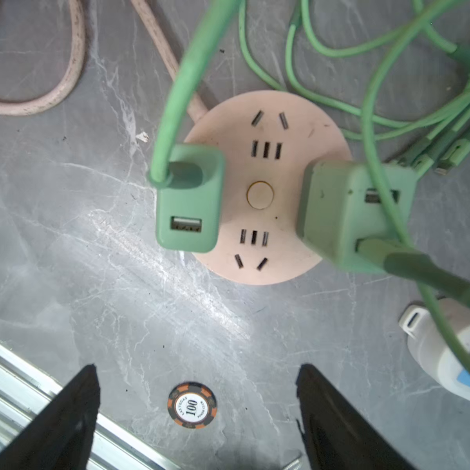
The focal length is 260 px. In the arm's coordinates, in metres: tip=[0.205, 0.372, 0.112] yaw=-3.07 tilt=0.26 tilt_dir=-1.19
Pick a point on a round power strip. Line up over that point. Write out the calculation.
Round power strip: at (290, 179)
Where the gripper would land: (211, 275)
Gap right in the picture: about 0.044 m
Gap up in the picture: about 0.064 m
Picture right, in the arm's axes = (cos(yaw), sin(yaw)) = (cos(-3.07), sin(-3.07)) = (-0.997, -0.072)
Picture up, in the arm's axes = (-sin(yaw), cos(yaw)) = (0.072, -0.997)
Move = gap right * picture right + gap up * picture up = 0.044 * (-0.997, -0.072) + 0.064 * (0.072, -0.997) = (-0.039, -0.067) m
Target = tip + move = (0.205, 0.372) + (-0.039, -0.067) = (0.166, 0.305) m
Distance to move = sqrt((-0.039)^2 + (-0.067)^2) = 0.078 m
Lined up before the move (within 0.02 m)? 0.078 >= 0.02, so no
